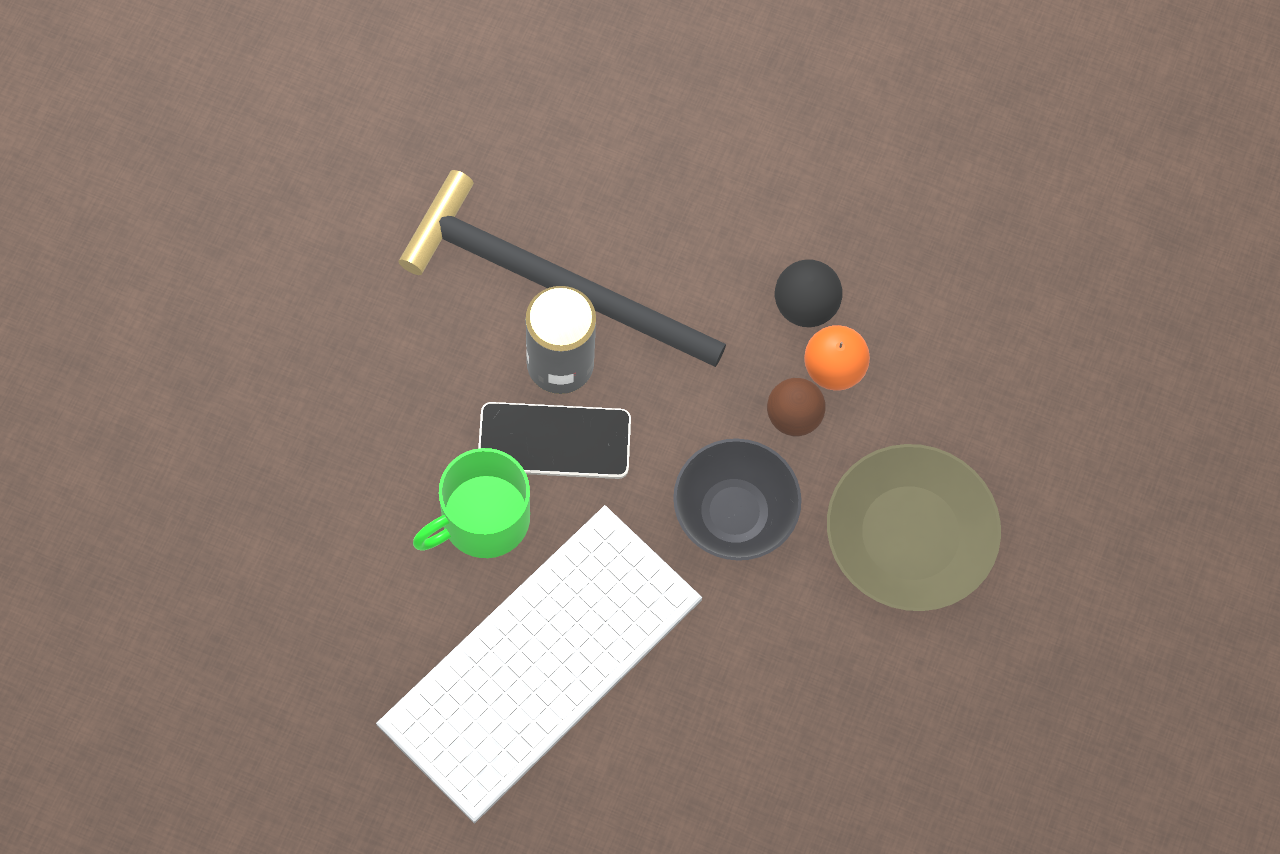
In this image, the depth of the ball @ (808, 293) is roughly 2.34 m.
The phone @ (559, 438) lies at roughly 2.34 m from the camera.
From where the picture was taken, the bowl @ (737, 499) is about 2.33 m away.
From the can @ (560, 339) to the phone @ (559, 438) it is 0.13 m.
The range from the camera to the can @ (560, 339) is 2.25 m.
